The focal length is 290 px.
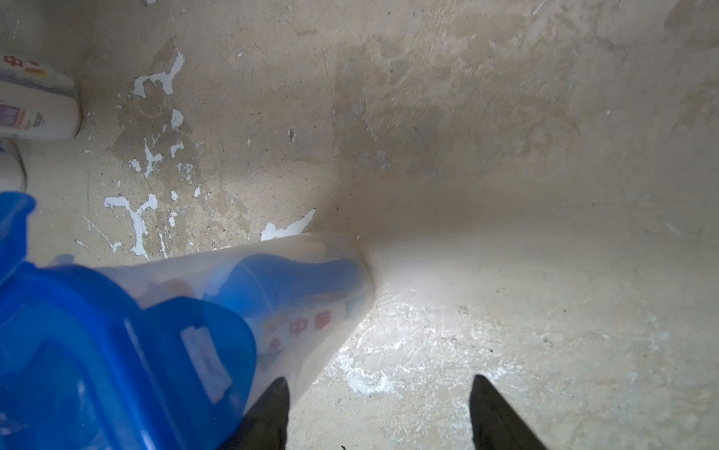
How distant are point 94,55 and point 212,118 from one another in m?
0.15

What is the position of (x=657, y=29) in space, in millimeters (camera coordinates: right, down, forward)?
(146, -89, 134)

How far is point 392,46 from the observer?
181 mm

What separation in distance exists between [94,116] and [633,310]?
44.3cm

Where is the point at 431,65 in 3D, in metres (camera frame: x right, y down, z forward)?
(0.044, -0.090, 0.174)

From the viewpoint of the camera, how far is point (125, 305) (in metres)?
0.07

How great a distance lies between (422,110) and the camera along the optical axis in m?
0.18

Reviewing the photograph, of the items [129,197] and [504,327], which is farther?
[129,197]

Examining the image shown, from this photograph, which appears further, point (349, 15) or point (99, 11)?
point (99, 11)

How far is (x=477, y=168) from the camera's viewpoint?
16.9cm

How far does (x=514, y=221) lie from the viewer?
0.17 meters

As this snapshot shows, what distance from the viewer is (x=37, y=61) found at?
0.881ft

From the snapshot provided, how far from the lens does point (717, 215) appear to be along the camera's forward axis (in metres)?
0.13

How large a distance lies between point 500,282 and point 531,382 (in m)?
0.06

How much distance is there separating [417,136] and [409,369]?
145 millimetres

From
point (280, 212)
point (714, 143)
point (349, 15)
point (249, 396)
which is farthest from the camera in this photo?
point (280, 212)

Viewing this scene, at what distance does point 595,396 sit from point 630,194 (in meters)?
0.11

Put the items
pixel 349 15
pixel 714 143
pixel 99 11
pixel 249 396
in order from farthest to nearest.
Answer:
pixel 99 11 → pixel 349 15 → pixel 714 143 → pixel 249 396

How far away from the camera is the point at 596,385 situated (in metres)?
0.16

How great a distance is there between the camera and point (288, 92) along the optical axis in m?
0.21

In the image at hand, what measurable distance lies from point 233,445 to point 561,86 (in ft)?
0.65

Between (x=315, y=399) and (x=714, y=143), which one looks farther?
(x=315, y=399)

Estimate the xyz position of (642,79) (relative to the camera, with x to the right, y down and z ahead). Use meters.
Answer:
(0.143, -0.068, 0.137)
